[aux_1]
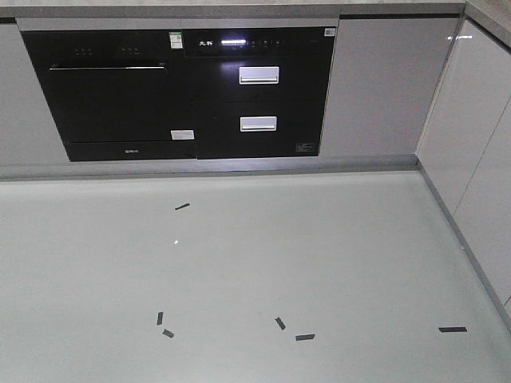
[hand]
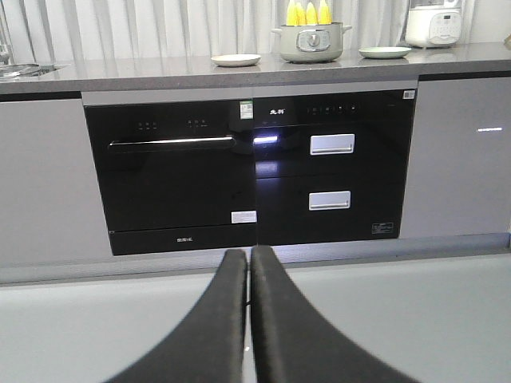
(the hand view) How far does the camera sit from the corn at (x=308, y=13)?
Roughly 5.2 ft from the viewpoint.

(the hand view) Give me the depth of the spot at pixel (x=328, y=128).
Around 4.7 ft.

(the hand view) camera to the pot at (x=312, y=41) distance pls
It's about 4.6 ft away.

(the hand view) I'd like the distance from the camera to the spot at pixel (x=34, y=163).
The spot at pixel (x=34, y=163) sits about 4.6 ft away.

